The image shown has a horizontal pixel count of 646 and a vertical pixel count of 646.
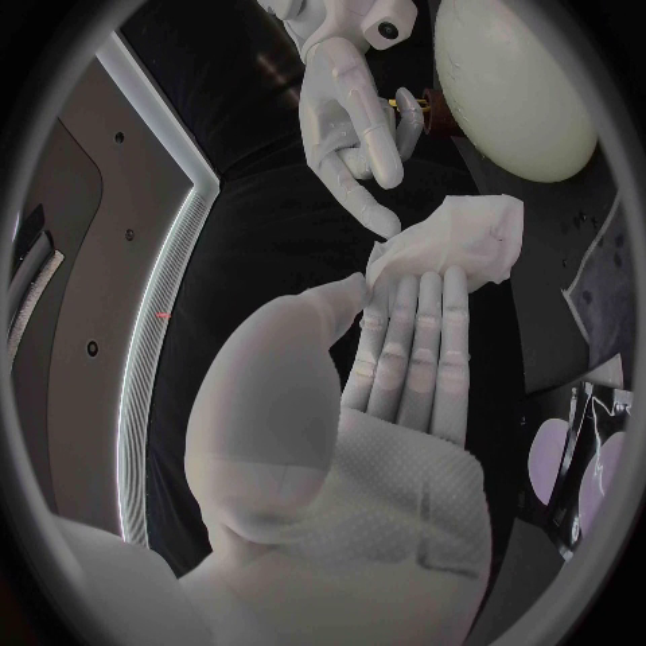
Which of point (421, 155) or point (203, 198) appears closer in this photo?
point (421, 155)

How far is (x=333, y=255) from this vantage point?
68.5 centimetres

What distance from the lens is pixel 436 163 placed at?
637mm

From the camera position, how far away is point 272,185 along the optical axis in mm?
937

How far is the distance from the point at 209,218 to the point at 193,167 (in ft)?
1.163

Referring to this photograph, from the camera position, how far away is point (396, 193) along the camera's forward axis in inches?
26.14

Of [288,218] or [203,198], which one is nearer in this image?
[288,218]

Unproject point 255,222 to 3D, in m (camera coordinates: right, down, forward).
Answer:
(-0.378, -0.436, 0.884)

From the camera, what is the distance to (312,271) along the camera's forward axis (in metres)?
0.692

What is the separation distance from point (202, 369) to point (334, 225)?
2.595 ft

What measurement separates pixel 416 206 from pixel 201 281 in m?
1.135

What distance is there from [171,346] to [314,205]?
40.41 inches

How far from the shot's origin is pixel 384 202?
0.672m

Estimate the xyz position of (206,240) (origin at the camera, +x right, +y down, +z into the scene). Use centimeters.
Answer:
(-79.1, -44.7, 101.8)

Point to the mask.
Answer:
(456, 238)

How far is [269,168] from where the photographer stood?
1.003 meters

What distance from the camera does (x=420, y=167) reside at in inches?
25.80
